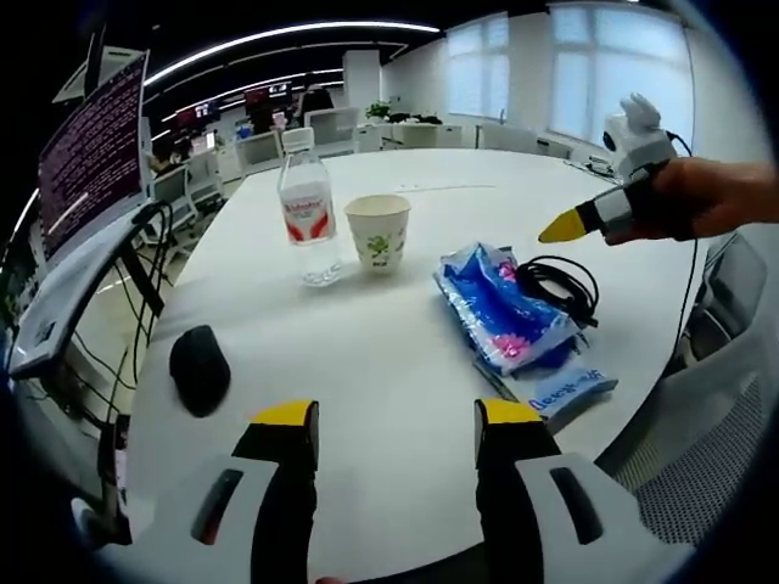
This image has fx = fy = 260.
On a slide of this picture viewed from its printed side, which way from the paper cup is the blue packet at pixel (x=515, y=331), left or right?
Right
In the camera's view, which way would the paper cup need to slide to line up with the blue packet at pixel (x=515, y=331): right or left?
Right
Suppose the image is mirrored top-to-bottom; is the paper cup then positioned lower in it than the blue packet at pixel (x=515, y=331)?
Yes
